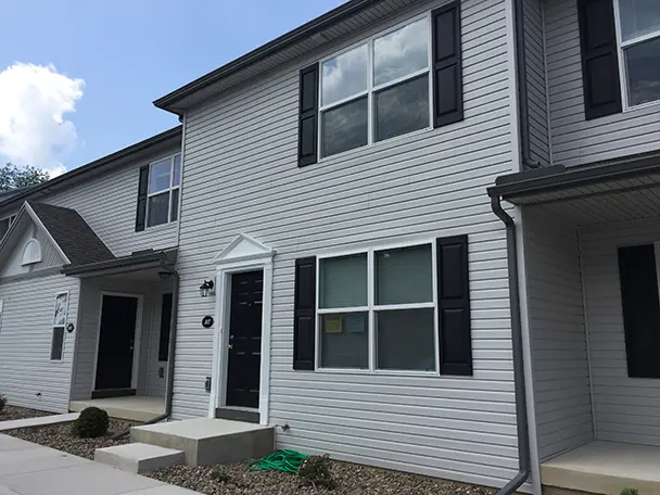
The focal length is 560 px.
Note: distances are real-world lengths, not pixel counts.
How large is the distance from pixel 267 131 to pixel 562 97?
3939mm

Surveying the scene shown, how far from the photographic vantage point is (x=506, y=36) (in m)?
5.67

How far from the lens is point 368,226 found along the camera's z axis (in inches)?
254

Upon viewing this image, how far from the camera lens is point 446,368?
18.2ft

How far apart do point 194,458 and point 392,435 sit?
2200 millimetres

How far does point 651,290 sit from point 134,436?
626 centimetres

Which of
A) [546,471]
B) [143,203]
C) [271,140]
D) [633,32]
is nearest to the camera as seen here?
[546,471]

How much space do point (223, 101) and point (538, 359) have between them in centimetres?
614

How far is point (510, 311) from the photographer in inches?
203

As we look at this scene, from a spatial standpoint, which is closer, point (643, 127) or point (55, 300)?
point (643, 127)

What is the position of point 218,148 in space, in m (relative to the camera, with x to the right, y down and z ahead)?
(-1.74, -1.56, 8.75)

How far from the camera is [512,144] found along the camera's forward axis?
543 centimetres

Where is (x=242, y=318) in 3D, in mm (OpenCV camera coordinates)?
(-1257, 1022, 8031)

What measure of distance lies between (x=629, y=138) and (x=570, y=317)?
6.13 ft

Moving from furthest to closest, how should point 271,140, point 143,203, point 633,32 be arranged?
1. point 143,203
2. point 271,140
3. point 633,32

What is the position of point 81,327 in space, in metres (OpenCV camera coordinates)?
(-4.72, 1.52, 10.63)

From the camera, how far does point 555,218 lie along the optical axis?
5660 mm

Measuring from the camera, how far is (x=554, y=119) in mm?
6035

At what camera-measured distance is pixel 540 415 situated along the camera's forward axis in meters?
5.00

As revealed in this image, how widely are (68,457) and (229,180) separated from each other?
14.0 ft

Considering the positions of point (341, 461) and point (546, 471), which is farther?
point (341, 461)

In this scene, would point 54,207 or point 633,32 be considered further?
point 54,207

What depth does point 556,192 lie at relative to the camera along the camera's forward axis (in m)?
4.81
